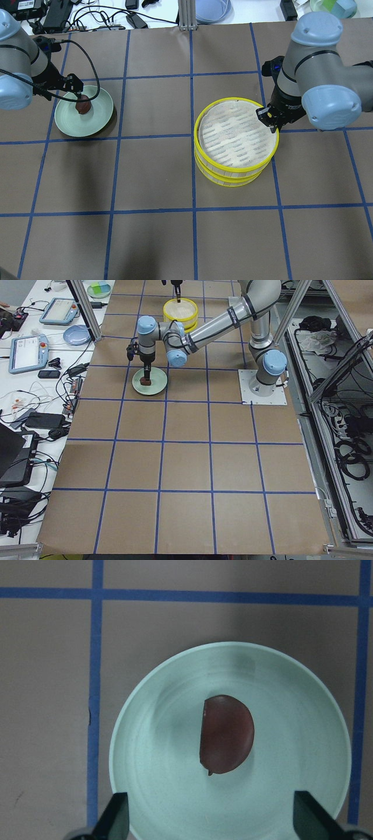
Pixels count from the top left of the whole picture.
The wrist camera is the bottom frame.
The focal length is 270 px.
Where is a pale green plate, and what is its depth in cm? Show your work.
Location: (163, 735)
Edges: (110, 740), (349, 740)
Size in pixels = 349 − 110 = 239 px
Physical size ≈ 19.6 cm
Depth = focal length × physical size / size in pixels = 270 × 19.6 / 239 = 22.1 cm
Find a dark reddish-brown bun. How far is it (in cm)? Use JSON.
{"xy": [226, 734], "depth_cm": 20.6}
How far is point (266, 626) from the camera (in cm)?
24.3
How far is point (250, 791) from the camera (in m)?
0.246
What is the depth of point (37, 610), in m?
0.244
